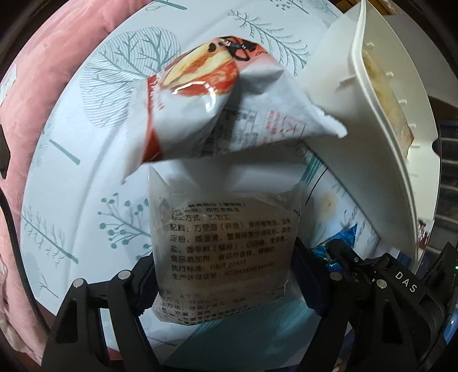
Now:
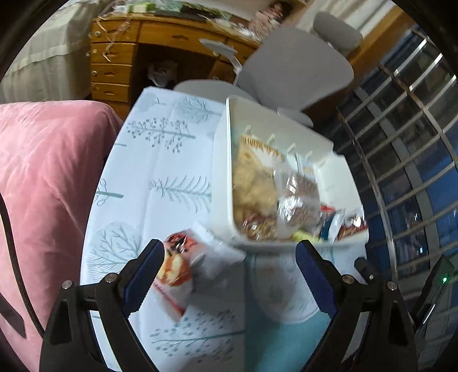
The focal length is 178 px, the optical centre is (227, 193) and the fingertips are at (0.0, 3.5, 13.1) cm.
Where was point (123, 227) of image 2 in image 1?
[163, 34]
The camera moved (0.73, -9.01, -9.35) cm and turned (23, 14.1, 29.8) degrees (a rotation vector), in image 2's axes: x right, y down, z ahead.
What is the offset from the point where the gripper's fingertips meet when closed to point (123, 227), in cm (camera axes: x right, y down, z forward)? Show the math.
Match in image 1: (163, 34)
Lens distortion: too large to triangulate
Depth ≈ 20.7 cm
Right of the camera ≈ -14.0 cm
Down from the camera ≈ 4.7 cm
From the fingertips = (right, down, depth) - fingertips = (-14.0, 4.7, 20.7) - (0.0, 3.5, 13.1) = (-14.0, 1.2, 7.6) cm
Between the fingers? no
